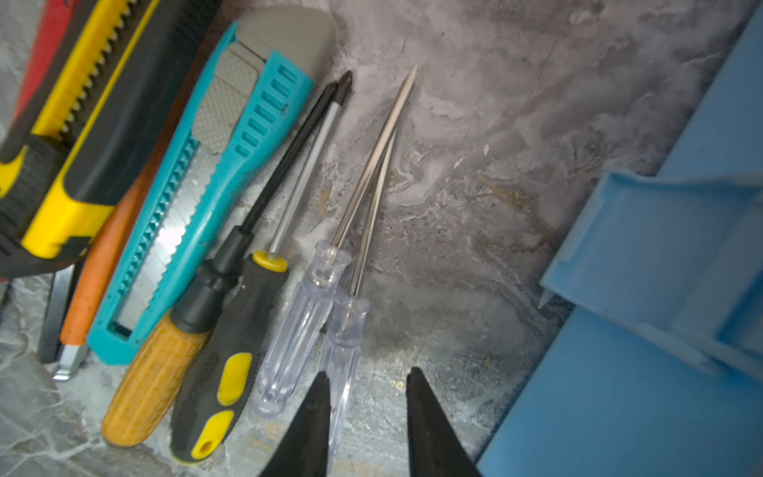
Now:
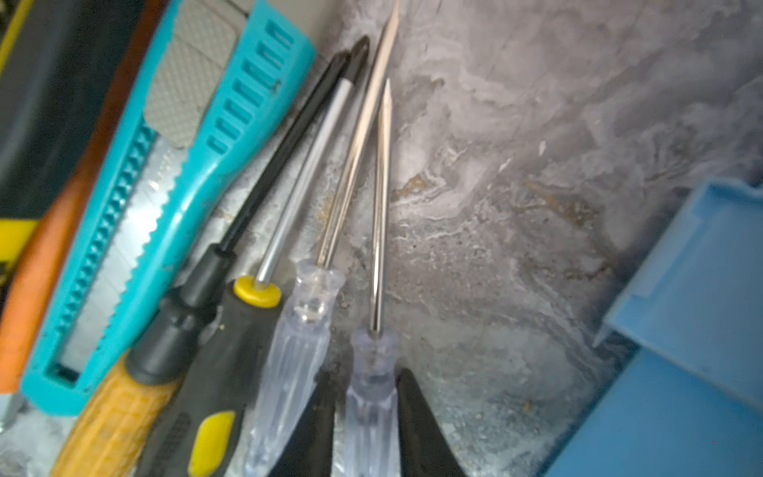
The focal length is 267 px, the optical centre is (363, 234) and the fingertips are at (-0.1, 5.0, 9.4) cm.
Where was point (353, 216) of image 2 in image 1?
[342, 204]
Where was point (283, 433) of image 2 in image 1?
[289, 372]
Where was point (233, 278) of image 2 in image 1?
[251, 252]
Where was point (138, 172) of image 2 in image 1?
[184, 172]
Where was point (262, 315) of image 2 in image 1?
[274, 276]
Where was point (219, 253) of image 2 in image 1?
[242, 231]
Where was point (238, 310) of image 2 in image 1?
[256, 272]
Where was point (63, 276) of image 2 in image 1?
[126, 250]
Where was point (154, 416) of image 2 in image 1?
[190, 358]
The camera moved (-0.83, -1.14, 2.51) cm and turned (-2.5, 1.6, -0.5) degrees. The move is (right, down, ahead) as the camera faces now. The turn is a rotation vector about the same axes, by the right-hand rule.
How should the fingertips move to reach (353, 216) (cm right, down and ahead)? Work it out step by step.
In image 1: (342, 204)
Lens distortion: small
With the camera's turn undone = (342, 204) rotated by (2.5, -1.6, 0.5) degrees = (335, 192)
Shift in y = 192 − 216 = -24 px
Pixels from centre = 192 − 234 = -42 px
Depth = (focal length × move down − pixels from centre × move ahead) / shift = (267 × (-1.14) − (-42) × 2.51) / (-24) = (-304.38 − (-105.42)) / (-24) = -198.96 / (-24) = 8.3 cm
Right of the camera = (x − centre x) × depth / focal length = (353 − 363) × 8.3 / 267 = -0.3 cm
Down from the camera = (y − centre y) × depth / focal length = (216 − 234) × 8.3 / 267 = -0.6 cm
Offset = (right, down, depth) − fingertips = (-0.3, -0.6, 8.3) − (-0.1, 5.0, 9.4) = (-0.2, -5.6, -1.1) cm
Between the fingers? no
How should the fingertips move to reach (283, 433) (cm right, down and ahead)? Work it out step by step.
In image 1: (289, 372)
Lens distortion: small
With the camera's turn undone = (289, 372) rotated by (2.5, -1.6, 0.5) degrees = (281, 358)
Shift in y = 358 − 433 = -75 px
Pixels from centre = 358 − 234 = 124 px
Depth = (focal length × move down − pixels from centre × move ahead) / shift = (267 × (-1.14) − 124 × 2.51) / (-75) = (-304.38 − 311.24) / (-75) = -615.62 / (-75) = 8.2 cm
Right of the camera ≈ -2.4 cm
Down from the camera ≈ 5.7 cm
Offset = (right, down, depth) − fingertips = (-2.4, 5.7, 8.2) − (-0.1, 5.0, 9.4) = (-2.3, 0.7, -1.2) cm
Between the fingers? maybe
